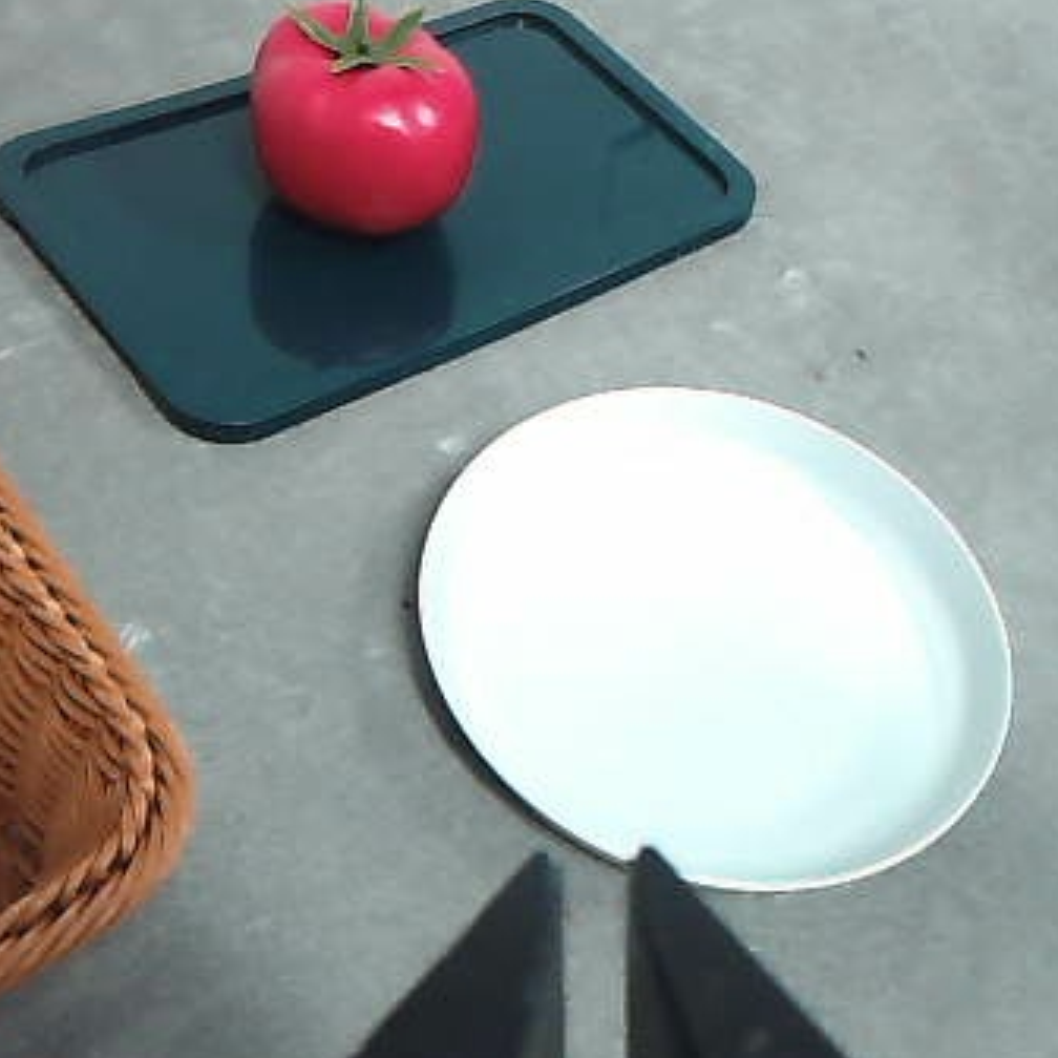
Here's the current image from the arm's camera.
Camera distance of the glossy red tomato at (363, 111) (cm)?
about 49.4 cm
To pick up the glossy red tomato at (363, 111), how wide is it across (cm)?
about 8.0 cm
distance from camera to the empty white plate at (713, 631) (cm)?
about 45.7 cm
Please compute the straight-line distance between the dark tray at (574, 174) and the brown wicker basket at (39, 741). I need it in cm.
about 33.6 cm
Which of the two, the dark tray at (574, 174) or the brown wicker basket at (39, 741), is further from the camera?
the dark tray
